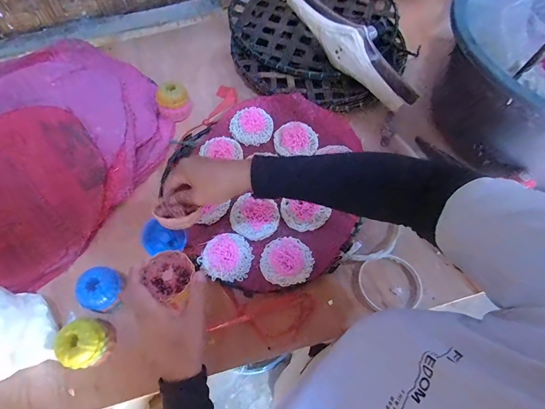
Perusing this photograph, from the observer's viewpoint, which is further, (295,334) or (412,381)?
(295,334)

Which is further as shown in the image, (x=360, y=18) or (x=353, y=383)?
(x=360, y=18)

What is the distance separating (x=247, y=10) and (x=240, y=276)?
1.875ft

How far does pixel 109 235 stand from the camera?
476 millimetres

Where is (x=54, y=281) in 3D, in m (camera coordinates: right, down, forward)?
(-0.337, 0.119, 0.442)

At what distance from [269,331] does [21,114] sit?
0.608 m

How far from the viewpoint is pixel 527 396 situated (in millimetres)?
178

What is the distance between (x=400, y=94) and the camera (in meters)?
0.562

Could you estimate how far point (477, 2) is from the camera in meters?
0.475

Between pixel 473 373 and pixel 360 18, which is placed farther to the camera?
pixel 360 18

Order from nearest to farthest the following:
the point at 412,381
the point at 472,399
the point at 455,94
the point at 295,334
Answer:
the point at 472,399, the point at 412,381, the point at 295,334, the point at 455,94

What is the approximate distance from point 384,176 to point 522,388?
218mm

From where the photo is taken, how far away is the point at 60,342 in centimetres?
36.2

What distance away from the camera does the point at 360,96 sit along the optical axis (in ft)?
1.922

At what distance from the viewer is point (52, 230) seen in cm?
47.0

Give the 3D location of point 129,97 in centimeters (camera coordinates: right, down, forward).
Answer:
(-28.2, -20.8, 58.6)

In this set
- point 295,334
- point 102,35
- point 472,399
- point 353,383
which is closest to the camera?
point 472,399

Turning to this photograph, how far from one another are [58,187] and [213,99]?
0.332 meters

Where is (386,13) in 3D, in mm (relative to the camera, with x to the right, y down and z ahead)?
(236, -400, 673)

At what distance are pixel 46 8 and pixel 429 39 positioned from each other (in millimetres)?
933

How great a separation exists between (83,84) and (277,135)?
1.293ft

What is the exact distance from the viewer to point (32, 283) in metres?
0.437

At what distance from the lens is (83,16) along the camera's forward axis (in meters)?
0.802
